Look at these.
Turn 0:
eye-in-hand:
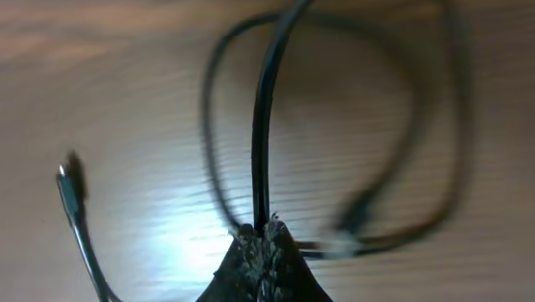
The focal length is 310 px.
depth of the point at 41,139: 17 centimetres
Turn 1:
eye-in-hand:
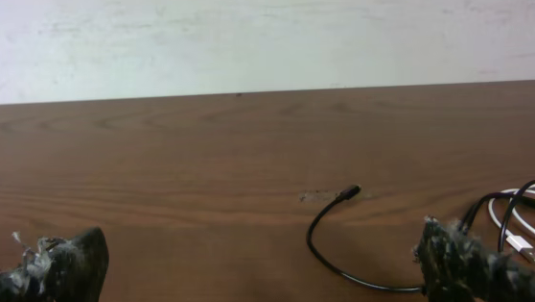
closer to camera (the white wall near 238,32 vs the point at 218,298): The point at 218,298
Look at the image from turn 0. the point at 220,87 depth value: 16 centimetres
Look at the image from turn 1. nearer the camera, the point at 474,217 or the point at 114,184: The point at 474,217
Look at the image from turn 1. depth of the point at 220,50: 56 centimetres
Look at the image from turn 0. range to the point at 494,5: 15 centimetres
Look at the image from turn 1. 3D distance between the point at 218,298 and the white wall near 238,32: 43 centimetres
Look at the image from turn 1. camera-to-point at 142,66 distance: 58 centimetres
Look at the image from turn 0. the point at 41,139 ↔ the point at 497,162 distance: 25 centimetres
